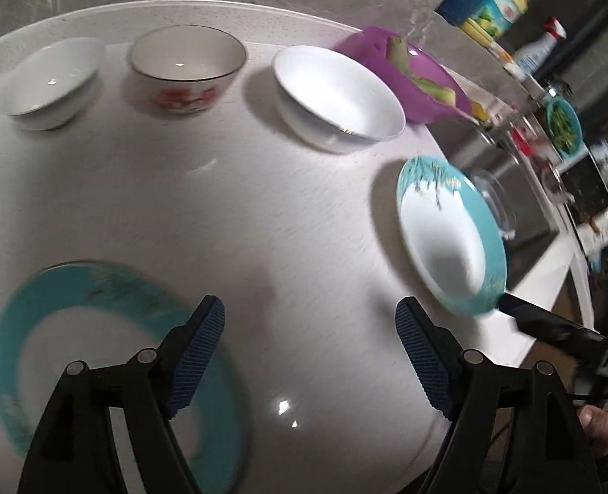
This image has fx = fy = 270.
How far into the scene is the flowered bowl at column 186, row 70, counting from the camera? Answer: 10.9 in
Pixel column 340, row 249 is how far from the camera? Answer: 10.9 in
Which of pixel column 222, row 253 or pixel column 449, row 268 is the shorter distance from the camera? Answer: pixel column 222, row 253
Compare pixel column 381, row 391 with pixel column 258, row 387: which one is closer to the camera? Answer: pixel column 258, row 387
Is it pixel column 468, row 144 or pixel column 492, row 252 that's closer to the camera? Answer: pixel column 492, row 252
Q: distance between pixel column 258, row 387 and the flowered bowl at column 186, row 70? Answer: 14.4 in
